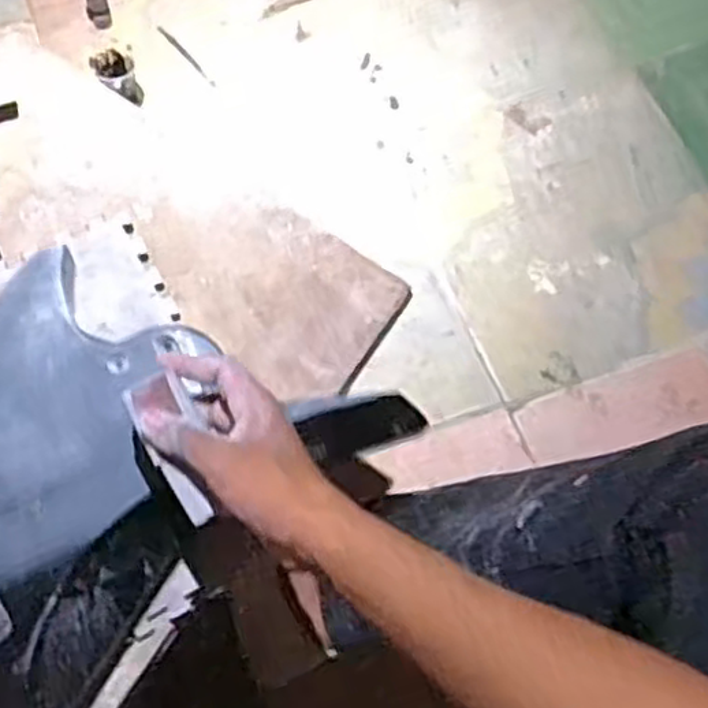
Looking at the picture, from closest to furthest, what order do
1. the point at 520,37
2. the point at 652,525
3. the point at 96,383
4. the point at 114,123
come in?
the point at 652,525
the point at 96,383
the point at 114,123
the point at 520,37

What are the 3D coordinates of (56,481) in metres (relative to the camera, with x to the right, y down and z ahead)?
(-0.206, 0.088, 0.588)

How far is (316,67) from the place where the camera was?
1248 millimetres

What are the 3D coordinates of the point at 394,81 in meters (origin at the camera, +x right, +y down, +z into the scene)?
(0.055, -0.396, 1.254)

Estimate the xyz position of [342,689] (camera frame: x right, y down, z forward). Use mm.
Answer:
(-22, 364, 1025)

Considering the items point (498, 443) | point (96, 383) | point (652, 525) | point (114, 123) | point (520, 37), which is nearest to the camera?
point (652, 525)

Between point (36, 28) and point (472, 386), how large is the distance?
819mm

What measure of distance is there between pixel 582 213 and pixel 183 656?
0.754 metres

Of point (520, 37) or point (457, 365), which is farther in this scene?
point (520, 37)

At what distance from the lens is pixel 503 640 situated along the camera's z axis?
1.458 feet

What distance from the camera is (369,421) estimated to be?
3.616 ft

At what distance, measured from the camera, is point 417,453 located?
1.100 meters

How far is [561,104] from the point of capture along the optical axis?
49.92 inches

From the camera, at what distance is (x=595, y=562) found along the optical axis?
0.586 metres

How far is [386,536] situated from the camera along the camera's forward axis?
0.484 metres

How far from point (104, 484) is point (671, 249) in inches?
34.64

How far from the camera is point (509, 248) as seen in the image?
1199 mm

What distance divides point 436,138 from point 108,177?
62.7 cm

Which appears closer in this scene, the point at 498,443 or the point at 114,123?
the point at 114,123

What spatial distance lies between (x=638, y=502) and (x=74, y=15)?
3.538ft

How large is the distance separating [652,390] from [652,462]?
2.014ft

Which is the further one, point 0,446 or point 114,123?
point 114,123

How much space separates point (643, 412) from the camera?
1147 mm
